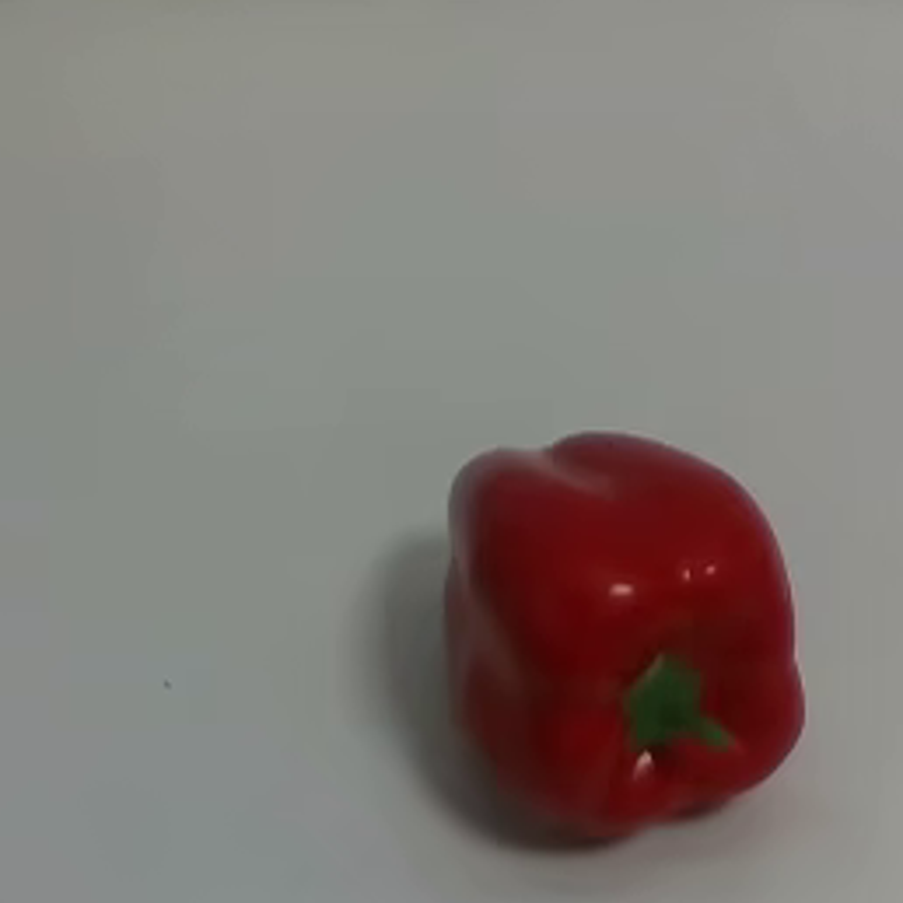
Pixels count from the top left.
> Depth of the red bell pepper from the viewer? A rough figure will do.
approximately 429 millimeters
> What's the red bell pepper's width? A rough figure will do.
approximately 74 millimeters
